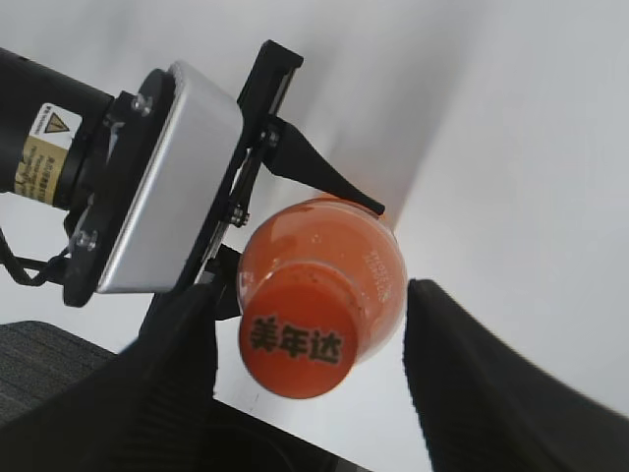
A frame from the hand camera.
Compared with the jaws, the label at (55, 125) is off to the left.
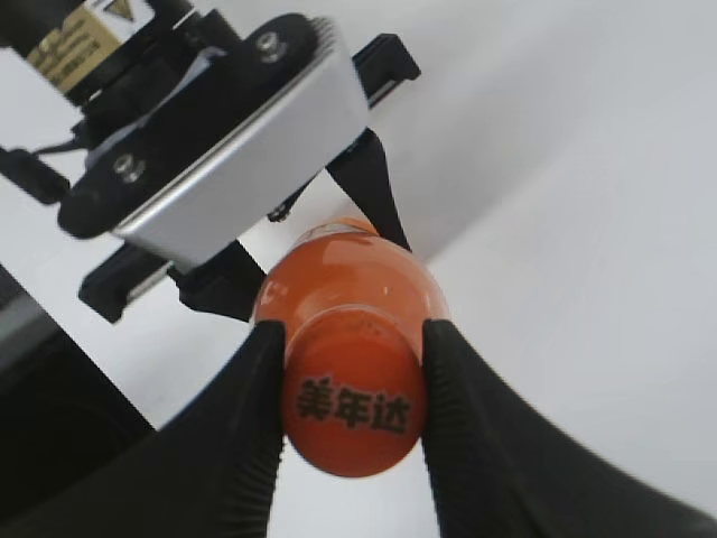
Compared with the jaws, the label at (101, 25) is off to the left.
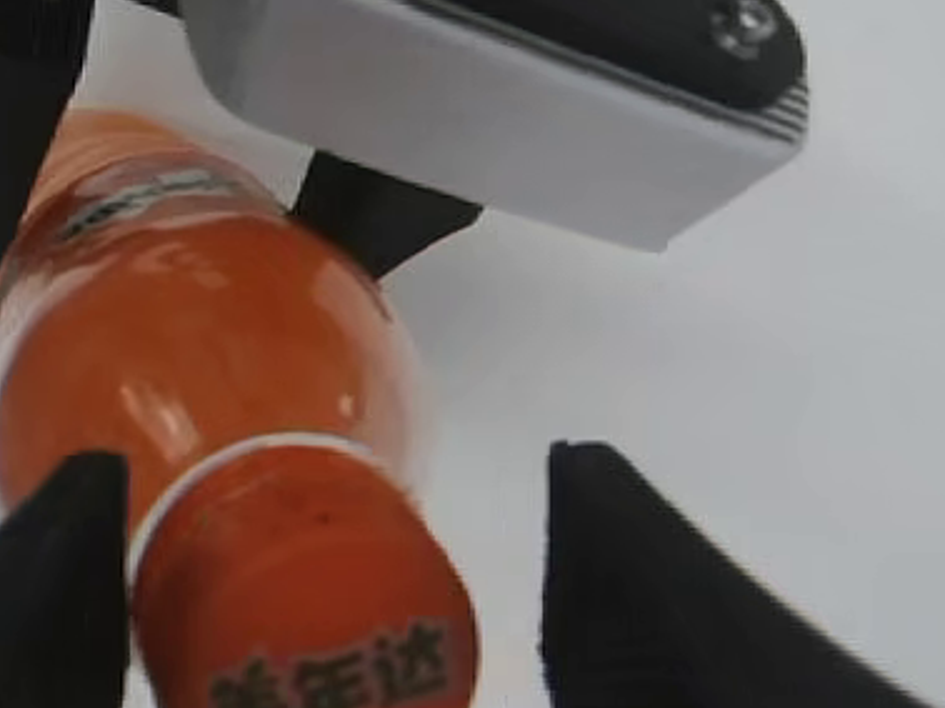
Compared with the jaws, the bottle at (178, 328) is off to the left.
